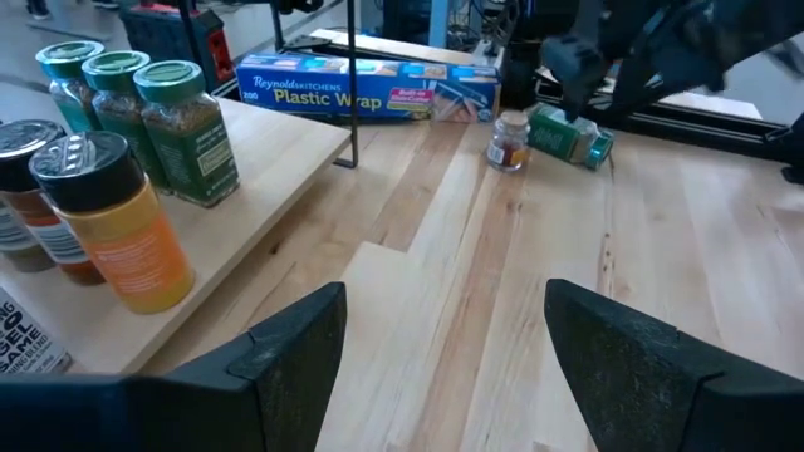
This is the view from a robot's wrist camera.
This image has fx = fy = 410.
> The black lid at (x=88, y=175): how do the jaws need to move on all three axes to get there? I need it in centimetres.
16.4 cm left, 1.3 cm up and 9.6 cm forward to reach the black lid at (x=88, y=175).
